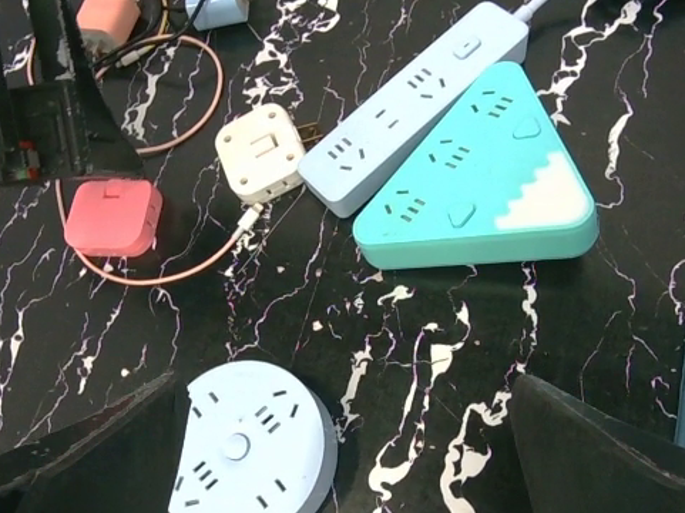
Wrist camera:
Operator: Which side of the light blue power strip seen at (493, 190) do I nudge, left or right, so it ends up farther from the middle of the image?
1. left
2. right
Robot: 1
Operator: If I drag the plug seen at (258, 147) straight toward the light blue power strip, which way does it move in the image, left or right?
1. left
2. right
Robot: 2
